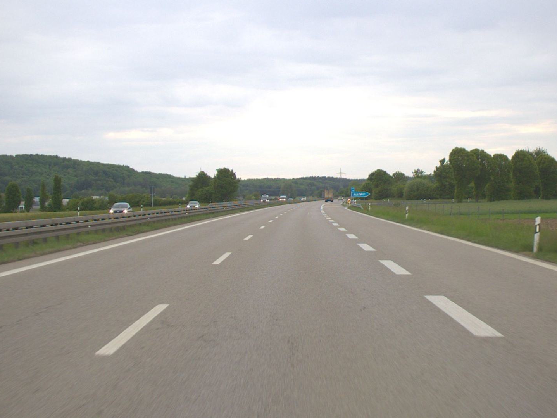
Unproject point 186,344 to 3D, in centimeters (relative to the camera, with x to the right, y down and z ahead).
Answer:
(-96, 140, 1382)

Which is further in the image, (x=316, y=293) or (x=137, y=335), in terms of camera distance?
(x=316, y=293)

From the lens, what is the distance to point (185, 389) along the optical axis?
10636mm

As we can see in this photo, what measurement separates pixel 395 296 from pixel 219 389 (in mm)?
10199

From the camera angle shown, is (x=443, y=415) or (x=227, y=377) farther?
(x=227, y=377)

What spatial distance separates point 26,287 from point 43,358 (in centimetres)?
1029

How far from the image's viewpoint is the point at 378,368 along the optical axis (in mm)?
11987

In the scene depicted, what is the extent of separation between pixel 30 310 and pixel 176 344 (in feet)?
16.3

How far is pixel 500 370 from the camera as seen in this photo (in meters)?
11.8

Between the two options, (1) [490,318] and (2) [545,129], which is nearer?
(1) [490,318]

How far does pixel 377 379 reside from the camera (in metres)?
11.2

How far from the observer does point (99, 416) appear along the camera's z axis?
9.32 metres

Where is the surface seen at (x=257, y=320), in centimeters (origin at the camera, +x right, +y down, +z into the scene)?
(-27, 138, 1664)

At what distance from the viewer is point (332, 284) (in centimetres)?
2335

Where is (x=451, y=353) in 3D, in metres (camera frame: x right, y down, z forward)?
(1.72, 1.42, 13.13)

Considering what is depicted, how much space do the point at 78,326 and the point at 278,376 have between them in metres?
5.08

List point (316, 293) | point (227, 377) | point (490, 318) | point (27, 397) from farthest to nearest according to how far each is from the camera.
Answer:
point (316, 293), point (490, 318), point (227, 377), point (27, 397)

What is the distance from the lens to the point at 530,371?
11742 millimetres

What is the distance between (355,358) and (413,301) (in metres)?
7.05

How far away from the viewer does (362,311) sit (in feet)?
59.2

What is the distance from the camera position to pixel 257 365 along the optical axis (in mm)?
12121

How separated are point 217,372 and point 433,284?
12095mm

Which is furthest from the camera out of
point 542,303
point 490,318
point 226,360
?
point 542,303
